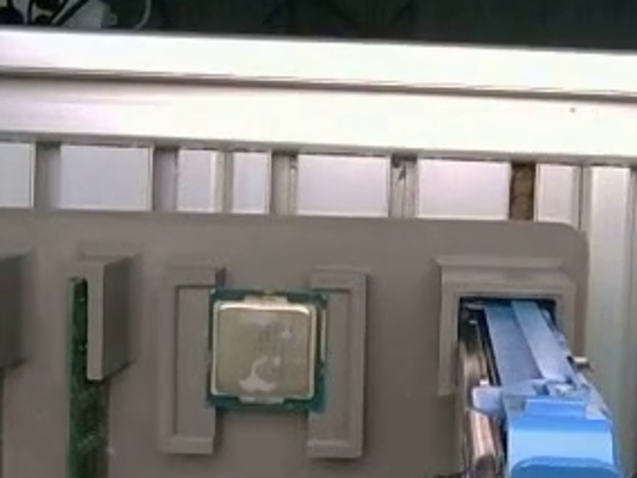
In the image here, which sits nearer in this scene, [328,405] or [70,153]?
[328,405]

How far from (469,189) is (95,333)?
0.12 metres

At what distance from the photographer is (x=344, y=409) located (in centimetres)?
28.7

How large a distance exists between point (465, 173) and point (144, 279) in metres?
0.11

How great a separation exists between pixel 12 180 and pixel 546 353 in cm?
19.9

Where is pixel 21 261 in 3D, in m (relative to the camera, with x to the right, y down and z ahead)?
(-0.094, 0.007, 0.303)

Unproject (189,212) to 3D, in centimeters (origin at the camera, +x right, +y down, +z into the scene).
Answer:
(-4.1, -0.9, 29.8)

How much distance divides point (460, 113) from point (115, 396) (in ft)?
0.48

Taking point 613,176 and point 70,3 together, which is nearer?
point 613,176

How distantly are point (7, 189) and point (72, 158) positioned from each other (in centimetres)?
2.4

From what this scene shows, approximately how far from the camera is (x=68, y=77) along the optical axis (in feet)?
1.01

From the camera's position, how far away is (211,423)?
0.964 feet

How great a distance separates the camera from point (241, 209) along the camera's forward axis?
30.1cm

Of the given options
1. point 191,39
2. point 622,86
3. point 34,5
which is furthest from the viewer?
point 34,5

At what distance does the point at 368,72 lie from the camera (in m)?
0.29

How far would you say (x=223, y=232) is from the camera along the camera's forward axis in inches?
11.64

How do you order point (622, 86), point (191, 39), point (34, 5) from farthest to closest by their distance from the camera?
point (34, 5)
point (191, 39)
point (622, 86)

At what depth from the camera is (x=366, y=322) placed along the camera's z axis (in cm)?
29.0

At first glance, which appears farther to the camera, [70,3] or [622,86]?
[70,3]

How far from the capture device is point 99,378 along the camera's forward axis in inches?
11.13

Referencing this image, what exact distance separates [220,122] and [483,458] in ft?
0.58

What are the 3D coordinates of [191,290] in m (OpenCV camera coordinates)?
(-0.039, 0.016, 0.291)

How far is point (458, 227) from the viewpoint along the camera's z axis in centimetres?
28.7
